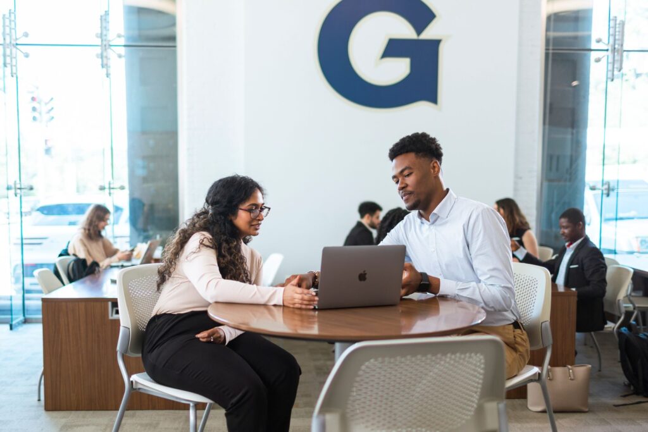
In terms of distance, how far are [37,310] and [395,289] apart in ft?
17.5

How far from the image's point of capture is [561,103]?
660 cm

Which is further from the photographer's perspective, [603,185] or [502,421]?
[603,185]

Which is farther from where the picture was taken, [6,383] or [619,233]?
[619,233]

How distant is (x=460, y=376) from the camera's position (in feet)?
5.77

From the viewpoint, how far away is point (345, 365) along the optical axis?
5.42ft

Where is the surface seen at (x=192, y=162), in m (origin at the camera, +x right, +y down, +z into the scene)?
(-1.29, -0.52, 6.23)

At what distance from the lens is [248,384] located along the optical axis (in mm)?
2371

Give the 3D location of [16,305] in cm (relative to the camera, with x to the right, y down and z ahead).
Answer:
(-314, 92, 650)

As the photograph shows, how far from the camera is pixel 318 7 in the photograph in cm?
596

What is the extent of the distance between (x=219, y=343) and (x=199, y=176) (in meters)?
3.85

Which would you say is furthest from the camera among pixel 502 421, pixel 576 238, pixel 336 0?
pixel 336 0

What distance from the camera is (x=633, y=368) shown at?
4141 millimetres

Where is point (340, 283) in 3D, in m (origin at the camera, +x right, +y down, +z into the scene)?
(0.06, 0.24, 2.27)

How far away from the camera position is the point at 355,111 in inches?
239

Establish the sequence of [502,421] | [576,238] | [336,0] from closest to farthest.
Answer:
[502,421]
[576,238]
[336,0]

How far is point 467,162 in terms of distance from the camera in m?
6.16

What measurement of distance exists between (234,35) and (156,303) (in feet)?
12.9

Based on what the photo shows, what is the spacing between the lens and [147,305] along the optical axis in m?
2.89

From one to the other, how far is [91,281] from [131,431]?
118 cm

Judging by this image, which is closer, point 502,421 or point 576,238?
point 502,421

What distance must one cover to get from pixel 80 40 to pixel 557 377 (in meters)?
5.56

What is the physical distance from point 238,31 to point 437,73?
1959 millimetres
